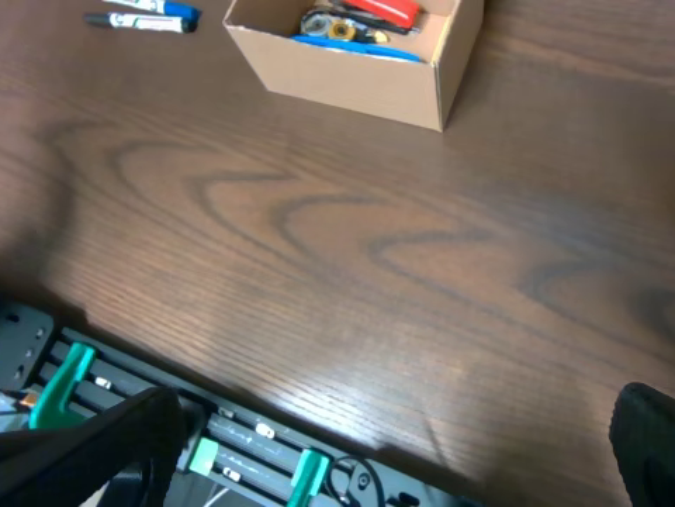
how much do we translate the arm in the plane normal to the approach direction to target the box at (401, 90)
0.2 inches to the right, then 1.4 inches up
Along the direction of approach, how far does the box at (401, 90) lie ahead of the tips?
13.3 inches
